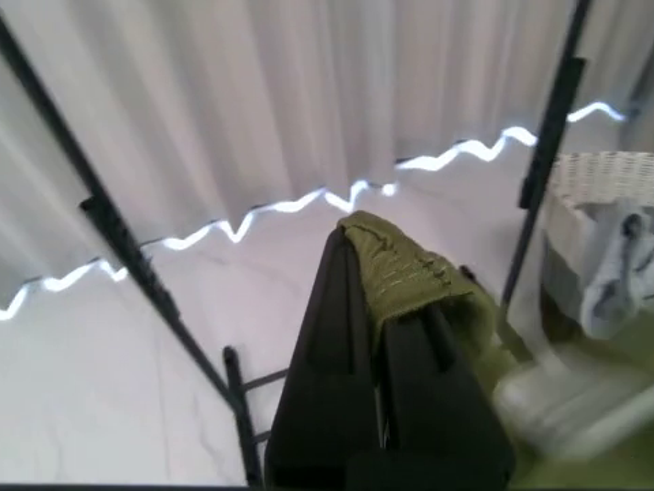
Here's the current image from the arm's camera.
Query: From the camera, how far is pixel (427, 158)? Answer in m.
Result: Its depth is about 1.676 m.
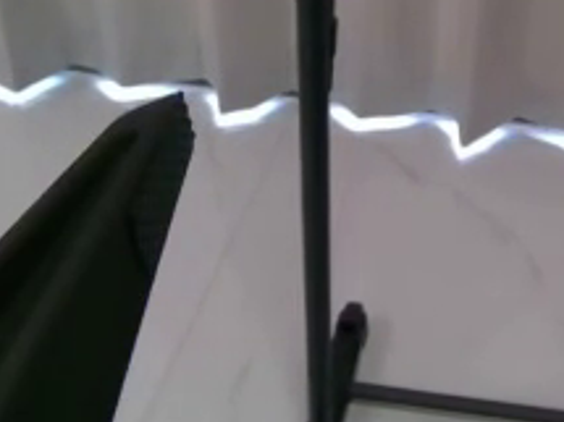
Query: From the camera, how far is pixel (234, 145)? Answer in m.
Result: Its depth is about 1.463 m.
